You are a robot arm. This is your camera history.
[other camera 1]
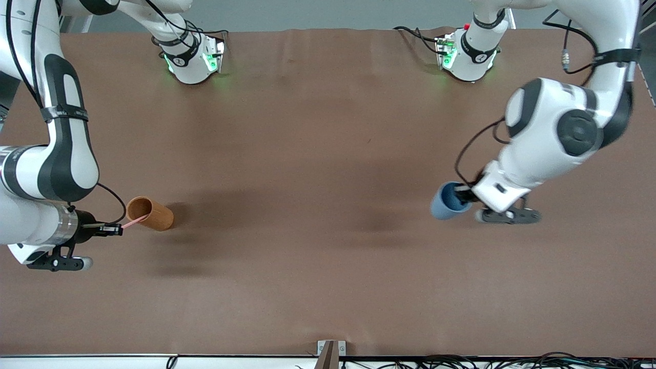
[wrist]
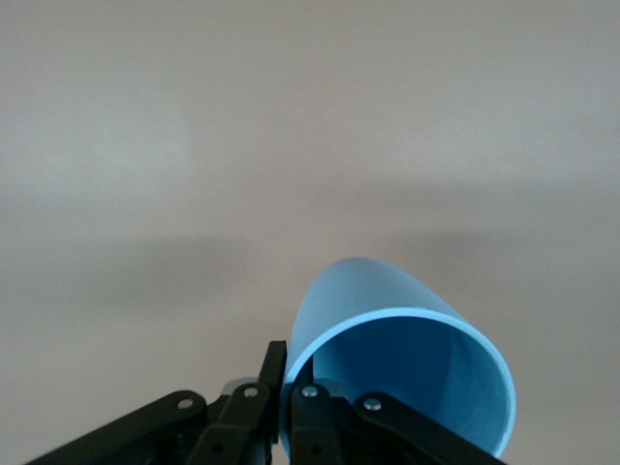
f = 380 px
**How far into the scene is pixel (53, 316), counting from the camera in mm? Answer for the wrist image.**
roughly 393 millimeters

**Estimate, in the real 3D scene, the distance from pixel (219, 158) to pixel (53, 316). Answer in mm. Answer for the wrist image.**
roughly 243 millimeters

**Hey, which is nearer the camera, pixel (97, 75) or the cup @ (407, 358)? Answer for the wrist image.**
the cup @ (407, 358)

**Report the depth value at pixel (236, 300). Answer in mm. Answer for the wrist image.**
roughly 408 millimeters

